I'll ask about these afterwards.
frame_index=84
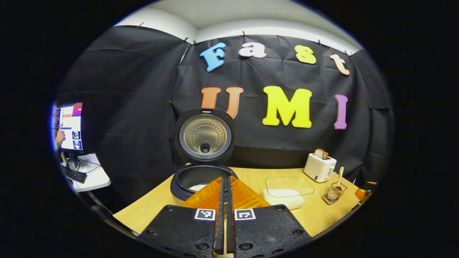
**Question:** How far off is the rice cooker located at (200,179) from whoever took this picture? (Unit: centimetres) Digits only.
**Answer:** 38.1

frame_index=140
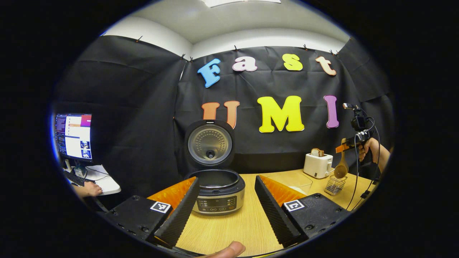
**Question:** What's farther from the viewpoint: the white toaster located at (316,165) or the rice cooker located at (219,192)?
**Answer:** white toaster

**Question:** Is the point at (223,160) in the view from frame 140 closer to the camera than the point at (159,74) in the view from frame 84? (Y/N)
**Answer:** Y

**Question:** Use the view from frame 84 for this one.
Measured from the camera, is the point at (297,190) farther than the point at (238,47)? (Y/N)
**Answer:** N

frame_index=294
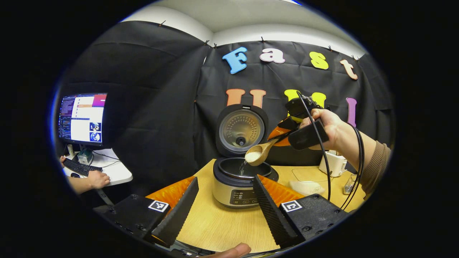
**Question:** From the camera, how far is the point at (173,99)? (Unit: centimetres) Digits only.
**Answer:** 77.2

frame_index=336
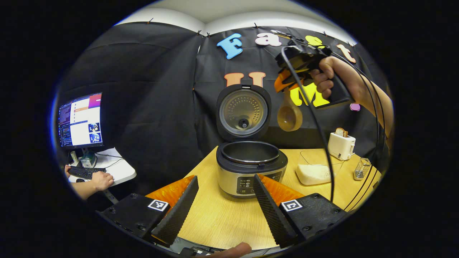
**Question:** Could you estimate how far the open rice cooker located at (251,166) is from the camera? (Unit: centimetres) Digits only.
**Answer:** 25.6

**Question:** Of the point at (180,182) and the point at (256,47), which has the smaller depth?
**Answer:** point at (180,182)

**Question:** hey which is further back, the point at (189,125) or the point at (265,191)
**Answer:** point at (189,125)

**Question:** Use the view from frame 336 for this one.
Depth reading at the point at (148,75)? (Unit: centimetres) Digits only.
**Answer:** 56.0

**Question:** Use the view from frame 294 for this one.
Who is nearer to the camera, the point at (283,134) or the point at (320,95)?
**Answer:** point at (283,134)

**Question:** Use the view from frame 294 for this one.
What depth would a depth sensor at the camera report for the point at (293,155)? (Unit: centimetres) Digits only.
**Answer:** 70.8

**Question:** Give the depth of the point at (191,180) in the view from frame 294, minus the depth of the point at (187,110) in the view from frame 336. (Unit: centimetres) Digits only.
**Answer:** -71.7

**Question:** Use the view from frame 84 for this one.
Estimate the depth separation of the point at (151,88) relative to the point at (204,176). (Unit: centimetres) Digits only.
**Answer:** 27.5

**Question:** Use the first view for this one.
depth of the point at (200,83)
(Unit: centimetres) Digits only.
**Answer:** 82.2

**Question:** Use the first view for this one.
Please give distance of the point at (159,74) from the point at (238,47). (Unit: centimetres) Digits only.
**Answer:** 70.3

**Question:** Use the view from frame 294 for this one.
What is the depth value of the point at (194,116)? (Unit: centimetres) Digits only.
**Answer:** 92.7

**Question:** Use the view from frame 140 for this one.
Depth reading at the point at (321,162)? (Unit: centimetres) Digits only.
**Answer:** 45.6

